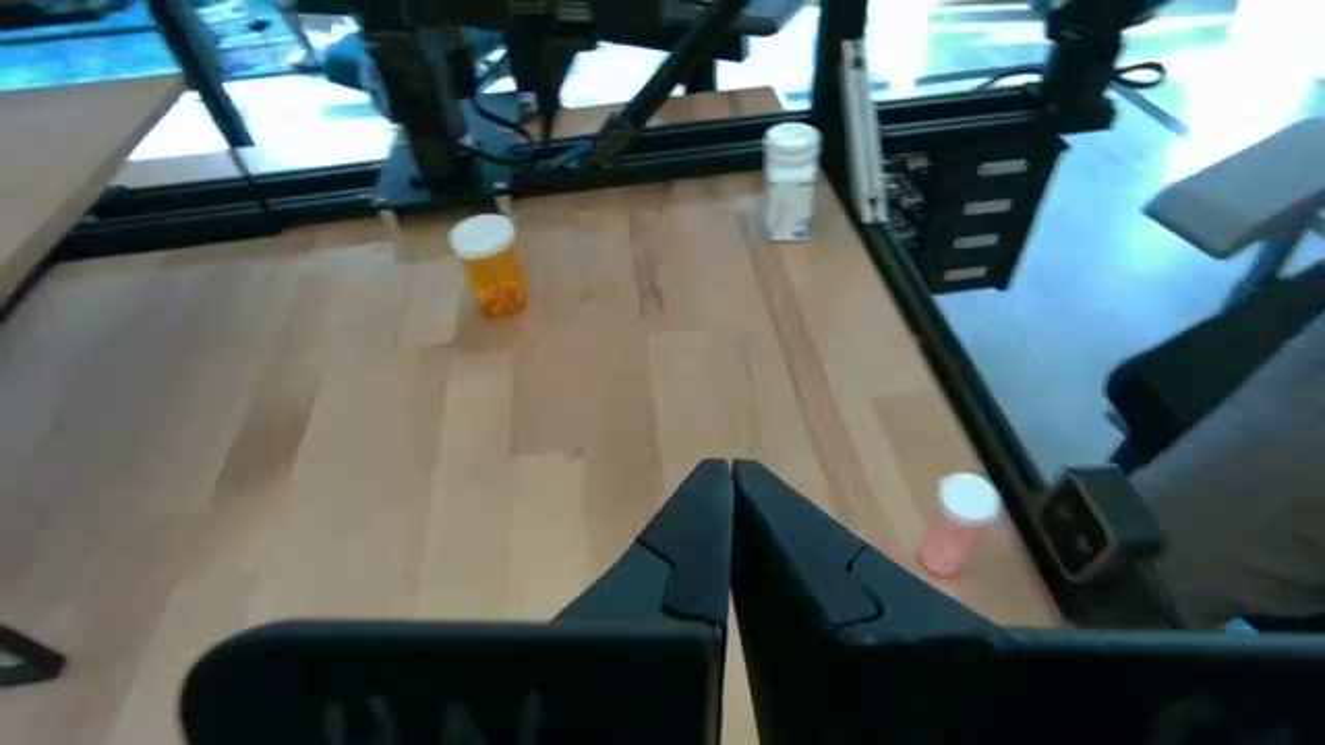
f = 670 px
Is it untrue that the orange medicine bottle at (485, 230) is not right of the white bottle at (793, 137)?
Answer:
No.
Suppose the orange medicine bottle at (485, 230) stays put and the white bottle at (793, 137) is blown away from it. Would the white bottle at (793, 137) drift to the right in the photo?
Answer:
Yes.
